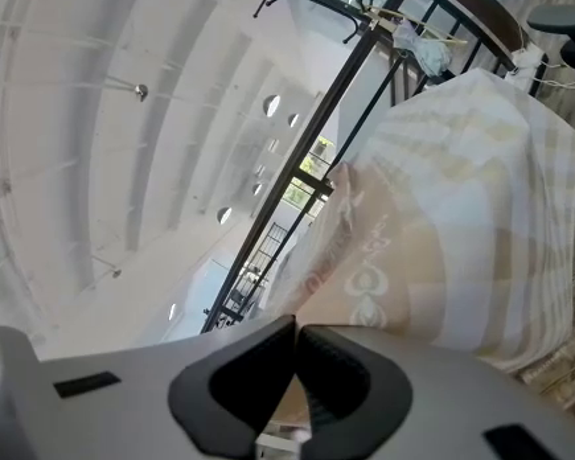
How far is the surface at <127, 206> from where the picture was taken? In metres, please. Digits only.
3.27
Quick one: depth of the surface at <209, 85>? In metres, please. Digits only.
3.34
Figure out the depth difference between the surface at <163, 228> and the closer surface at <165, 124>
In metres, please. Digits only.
1.47
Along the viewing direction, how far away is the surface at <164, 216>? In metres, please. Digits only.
4.40
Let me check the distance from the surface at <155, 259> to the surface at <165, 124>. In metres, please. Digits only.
3.01
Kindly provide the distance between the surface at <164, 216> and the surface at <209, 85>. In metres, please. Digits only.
3.12
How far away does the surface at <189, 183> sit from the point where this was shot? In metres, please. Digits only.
4.64
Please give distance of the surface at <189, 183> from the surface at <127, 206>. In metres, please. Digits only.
1.68
